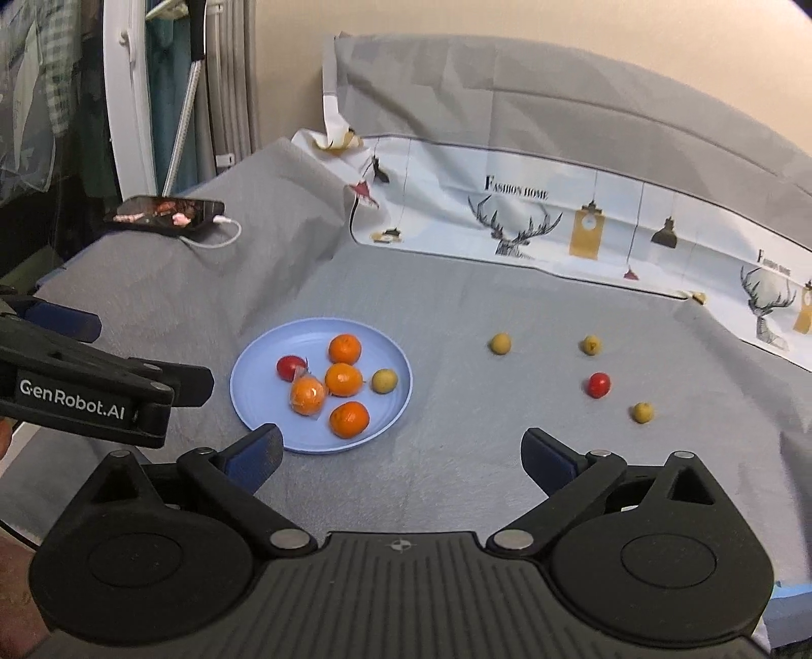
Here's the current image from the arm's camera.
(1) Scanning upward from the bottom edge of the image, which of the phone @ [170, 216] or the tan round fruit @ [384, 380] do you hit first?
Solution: the tan round fruit
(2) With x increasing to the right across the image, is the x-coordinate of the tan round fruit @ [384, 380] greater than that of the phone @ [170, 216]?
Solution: yes
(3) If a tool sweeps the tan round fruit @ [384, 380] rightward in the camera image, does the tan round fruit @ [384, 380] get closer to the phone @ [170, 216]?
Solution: no
